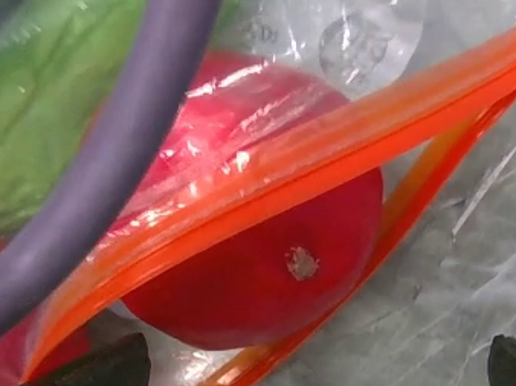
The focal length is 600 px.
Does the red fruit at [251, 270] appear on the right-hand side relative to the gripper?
No.

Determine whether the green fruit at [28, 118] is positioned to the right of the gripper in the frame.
No.

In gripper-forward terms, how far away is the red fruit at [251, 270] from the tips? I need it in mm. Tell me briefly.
That'd be 6 mm.

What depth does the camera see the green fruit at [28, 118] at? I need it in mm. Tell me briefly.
Looks like 163 mm.

